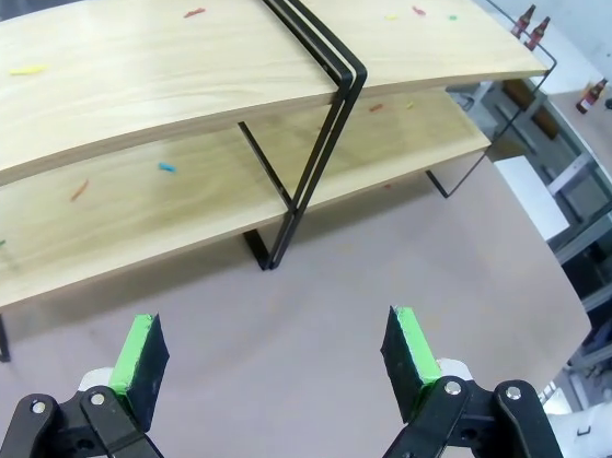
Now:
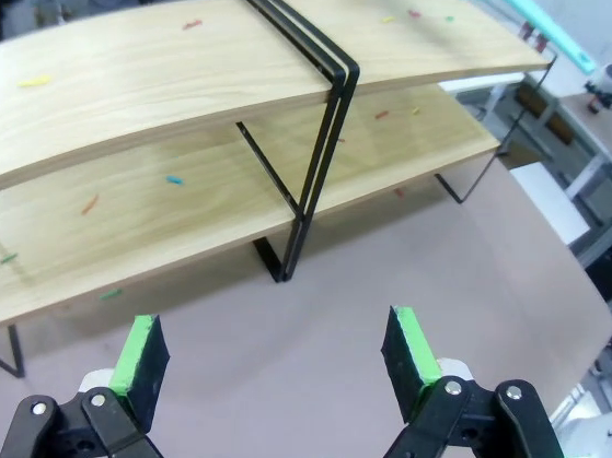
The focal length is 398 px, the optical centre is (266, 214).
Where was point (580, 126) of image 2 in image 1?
[568, 124]
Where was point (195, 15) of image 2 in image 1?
[199, 2]
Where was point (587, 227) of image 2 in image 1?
[567, 224]
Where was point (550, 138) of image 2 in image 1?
[535, 131]
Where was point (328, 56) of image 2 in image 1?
[335, 56]
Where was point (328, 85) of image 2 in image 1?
[334, 87]
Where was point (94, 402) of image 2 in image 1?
on the gripper
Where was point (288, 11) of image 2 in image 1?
[294, 3]
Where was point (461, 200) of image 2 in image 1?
[447, 194]
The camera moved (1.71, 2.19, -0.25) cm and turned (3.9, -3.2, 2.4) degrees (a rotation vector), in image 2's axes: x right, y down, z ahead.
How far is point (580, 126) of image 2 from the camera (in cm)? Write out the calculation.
Match in image 1: (568, 124)
Lens distortion: too large to triangulate
Depth ~ 118.6 cm
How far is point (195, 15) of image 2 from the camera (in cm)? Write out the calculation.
Match in image 1: (199, 2)
Lens distortion: too large to triangulate
Depth ~ 36.3 cm
